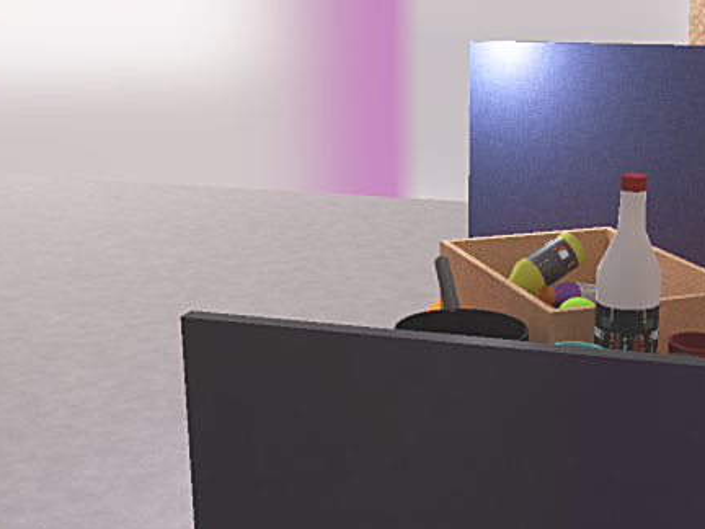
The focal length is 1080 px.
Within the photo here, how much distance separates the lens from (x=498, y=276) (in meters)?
1.494

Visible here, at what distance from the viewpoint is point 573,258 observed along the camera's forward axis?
5.335 ft

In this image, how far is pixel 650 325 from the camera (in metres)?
1.246

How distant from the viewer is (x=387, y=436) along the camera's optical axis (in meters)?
0.962

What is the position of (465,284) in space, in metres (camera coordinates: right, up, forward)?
(0.170, -0.030, 1.608)

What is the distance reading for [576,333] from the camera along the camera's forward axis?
1.348 meters

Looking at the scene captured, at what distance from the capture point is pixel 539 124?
1.937 m

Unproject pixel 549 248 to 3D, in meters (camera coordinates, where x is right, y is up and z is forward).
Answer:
(0.299, 0.024, 1.628)

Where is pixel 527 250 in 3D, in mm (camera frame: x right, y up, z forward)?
(284, 23, 1737)

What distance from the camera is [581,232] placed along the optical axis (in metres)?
1.755

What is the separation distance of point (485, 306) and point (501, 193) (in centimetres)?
50.1

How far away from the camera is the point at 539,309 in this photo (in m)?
1.359

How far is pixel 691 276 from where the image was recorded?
1.530 m
